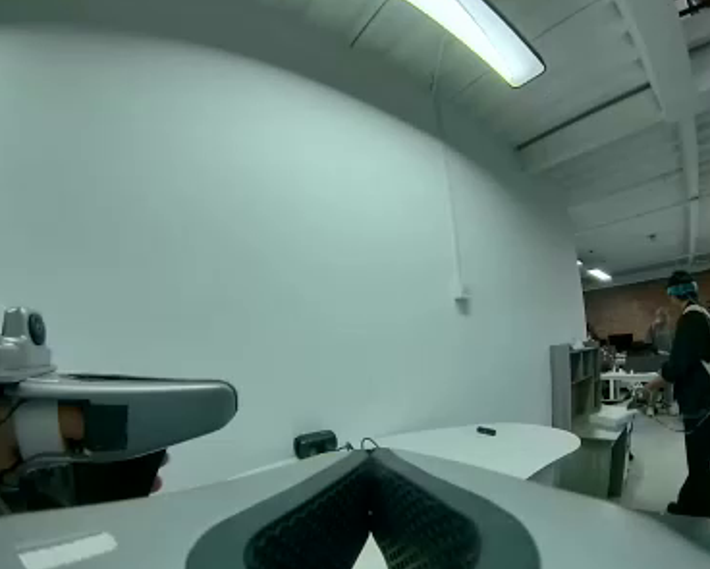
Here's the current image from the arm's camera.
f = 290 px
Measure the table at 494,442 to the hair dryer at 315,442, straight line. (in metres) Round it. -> 0.57m
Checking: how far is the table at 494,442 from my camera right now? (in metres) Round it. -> 0.80m
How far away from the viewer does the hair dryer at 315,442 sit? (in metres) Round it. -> 0.76m
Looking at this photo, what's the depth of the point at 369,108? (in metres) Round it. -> 1.25m
